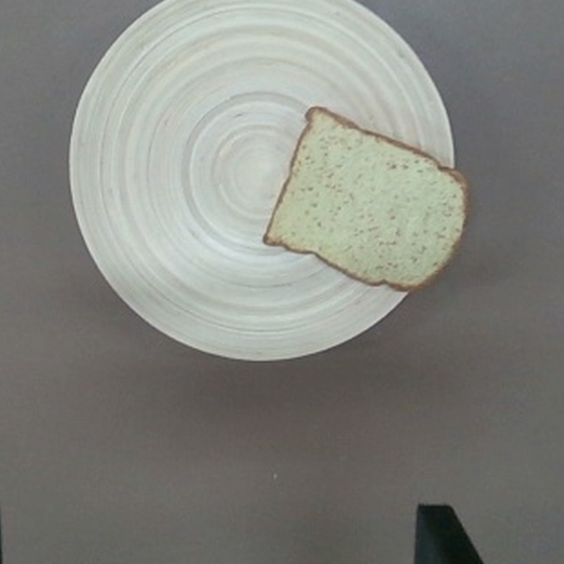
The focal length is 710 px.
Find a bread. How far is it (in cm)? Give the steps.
Position in the image: (370, 200)
Endpoints: (289, 173), (457, 241)
Apparent size = sqrt((457 - 289)^2 + (241 - 173)^2) = 181 px
Actual size: about 13.8 cm
Depth = focal length * actual size / apparent size = 710 * 13.8 / 181 = 54.1 cm
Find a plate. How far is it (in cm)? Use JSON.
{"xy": [196, 173], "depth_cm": 57.6}
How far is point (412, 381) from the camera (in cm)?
61.1
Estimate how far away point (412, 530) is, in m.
0.640
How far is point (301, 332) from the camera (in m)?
0.576
